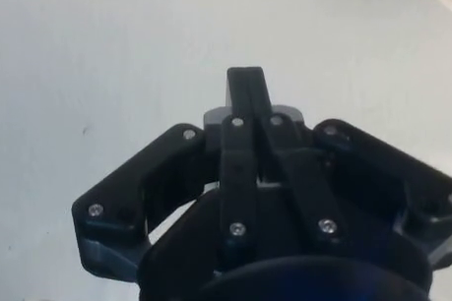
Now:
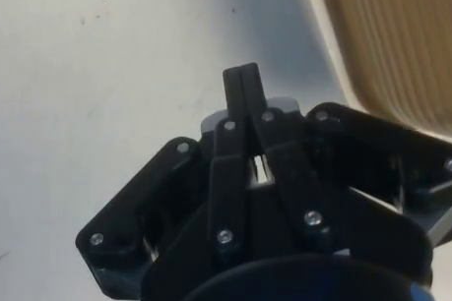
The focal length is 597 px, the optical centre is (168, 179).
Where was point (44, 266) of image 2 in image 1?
[124, 141]
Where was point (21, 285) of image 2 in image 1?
[103, 158]
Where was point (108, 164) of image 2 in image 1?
[184, 45]
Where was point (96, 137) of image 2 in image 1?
[173, 17]
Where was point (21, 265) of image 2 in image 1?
[103, 139]
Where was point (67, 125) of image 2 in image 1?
[144, 6]
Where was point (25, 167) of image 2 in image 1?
[105, 47]
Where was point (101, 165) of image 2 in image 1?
[177, 46]
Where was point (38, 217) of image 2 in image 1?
[118, 96]
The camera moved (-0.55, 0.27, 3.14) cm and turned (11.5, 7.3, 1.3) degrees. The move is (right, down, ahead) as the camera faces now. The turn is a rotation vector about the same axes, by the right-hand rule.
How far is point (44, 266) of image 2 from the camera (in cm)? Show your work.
In image 1: (124, 141)
Lens distortion: small
Without the rotation = (124, 141) rotated by (-11.5, -7.3, -1.3) degrees = (46, 264)
Disparity in x = 46 - 44 = 2 px, too small to triangulate
Depth ≈ 62.4 cm
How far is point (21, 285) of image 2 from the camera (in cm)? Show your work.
In image 1: (103, 158)
Lens distortion: small
Without the rotation = (103, 158) rotated by (-11.5, -7.3, -1.3) degrees = (24, 282)
Disparity in x = 24 - 21 = 3 px, too small to triangulate
Depth ≈ 63.3 cm
